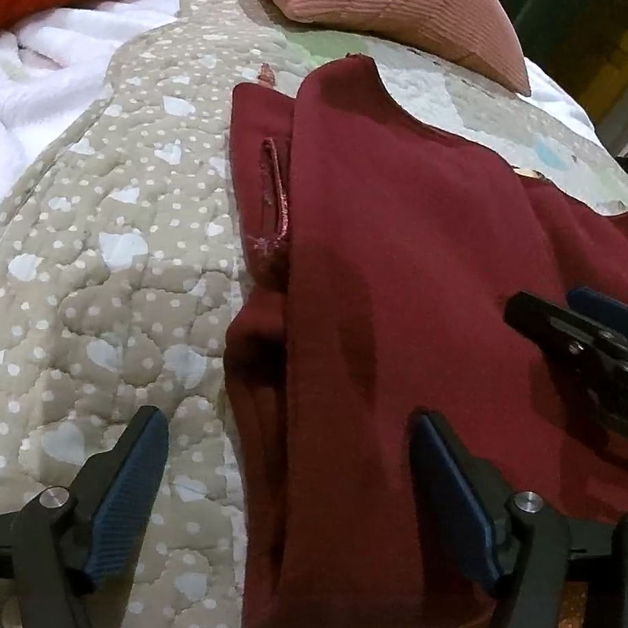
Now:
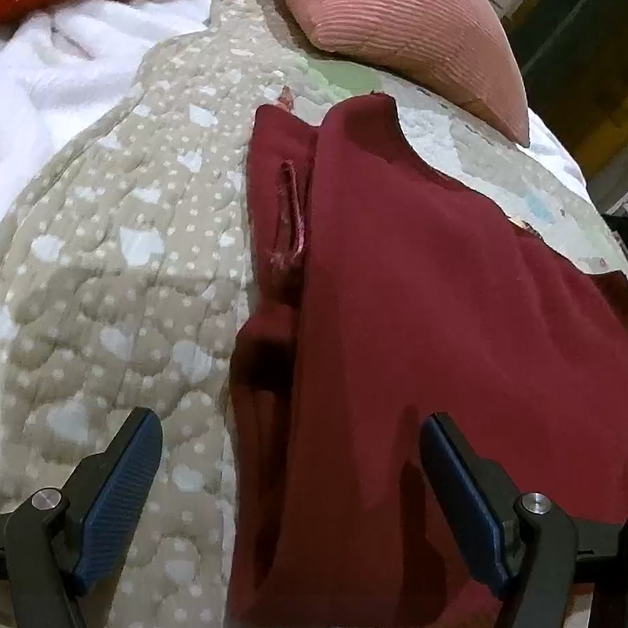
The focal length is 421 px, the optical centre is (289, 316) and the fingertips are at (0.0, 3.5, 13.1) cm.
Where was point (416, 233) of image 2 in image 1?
[417, 195]
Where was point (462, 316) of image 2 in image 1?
[476, 278]
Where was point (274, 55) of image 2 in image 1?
[250, 34]
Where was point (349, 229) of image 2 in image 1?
[340, 199]
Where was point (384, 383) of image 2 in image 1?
[393, 363]
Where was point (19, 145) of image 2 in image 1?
out of view
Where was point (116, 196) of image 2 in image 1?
[93, 202]
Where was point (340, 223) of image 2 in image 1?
[325, 195]
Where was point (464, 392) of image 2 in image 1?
[476, 365]
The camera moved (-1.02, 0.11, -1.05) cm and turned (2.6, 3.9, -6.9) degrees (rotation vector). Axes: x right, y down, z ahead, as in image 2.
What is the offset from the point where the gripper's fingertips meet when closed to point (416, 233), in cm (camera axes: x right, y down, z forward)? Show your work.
Same point in image 1: (417, 195)
Lens distortion: too large to triangulate
Depth ≈ 17.4 cm
Right of the camera ≈ 5.5 cm
Down from the camera ≈ -3.6 cm
From the fingertips = (right, down, depth) - fingertips = (5.5, -3.6, 17.4) - (0.0, 3.5, 13.1) = (5.5, -7.1, 4.3) cm
Would the fingertips close on that exact spot? no
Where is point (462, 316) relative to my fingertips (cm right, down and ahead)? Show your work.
Same point in image 1: (476, 278)
Lens distortion: too large to triangulate
Depth ≈ 16.2 cm
Right of the camera ≈ 7.1 cm
Down from the camera ≈ 0.0 cm
From the fingertips = (right, down, depth) - fingertips = (7.1, 0.0, 16.2) - (0.0, 3.5, 13.1) = (7.1, -3.5, 3.1) cm
Would the fingertips close on that exact spot? no
